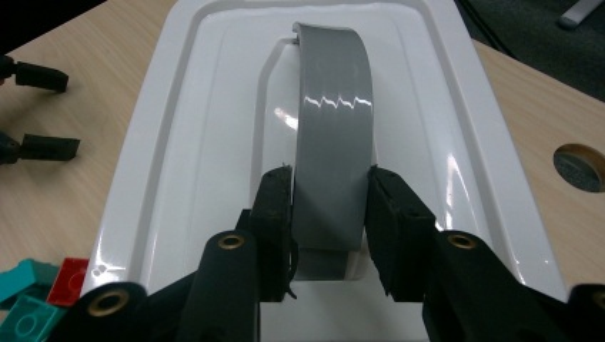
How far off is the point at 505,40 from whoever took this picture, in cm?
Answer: Close to 124.4 centimetres.
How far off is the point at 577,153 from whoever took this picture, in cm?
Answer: Close to 28.6 centimetres.
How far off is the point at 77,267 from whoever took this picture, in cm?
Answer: Close to 22.5 centimetres.
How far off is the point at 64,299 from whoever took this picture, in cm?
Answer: Close to 21.6 centimetres.
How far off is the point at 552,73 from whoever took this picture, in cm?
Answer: Close to 115.5 centimetres.
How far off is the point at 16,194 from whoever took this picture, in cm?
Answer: Close to 27.8 centimetres.
